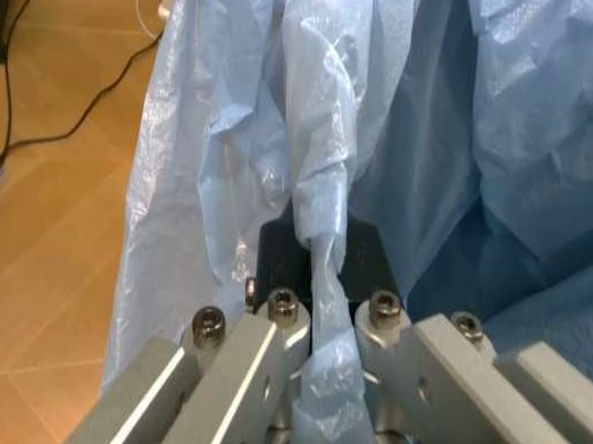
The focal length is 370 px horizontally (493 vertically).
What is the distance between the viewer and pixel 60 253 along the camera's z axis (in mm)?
793

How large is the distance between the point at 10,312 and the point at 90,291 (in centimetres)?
14.7

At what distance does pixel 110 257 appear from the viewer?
81.7cm

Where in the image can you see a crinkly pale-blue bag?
(399,86)

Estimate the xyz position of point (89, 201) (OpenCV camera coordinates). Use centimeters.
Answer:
(-49.5, -3.6, 85.8)

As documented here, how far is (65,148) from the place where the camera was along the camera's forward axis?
0.901 m

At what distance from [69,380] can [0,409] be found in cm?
11.4

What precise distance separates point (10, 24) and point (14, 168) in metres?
0.407

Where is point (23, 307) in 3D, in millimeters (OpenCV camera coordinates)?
(-559, 131, 729)

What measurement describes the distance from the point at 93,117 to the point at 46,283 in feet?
1.208

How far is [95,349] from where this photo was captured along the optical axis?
0.728 m

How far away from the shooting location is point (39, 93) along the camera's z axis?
3.107 ft

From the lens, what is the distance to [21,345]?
70.0 cm

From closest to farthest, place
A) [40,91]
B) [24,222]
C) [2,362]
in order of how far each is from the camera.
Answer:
1. [2,362]
2. [24,222]
3. [40,91]

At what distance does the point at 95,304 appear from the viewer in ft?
2.520

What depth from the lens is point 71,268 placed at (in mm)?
785

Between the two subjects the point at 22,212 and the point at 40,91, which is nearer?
the point at 22,212

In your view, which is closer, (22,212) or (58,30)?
(22,212)
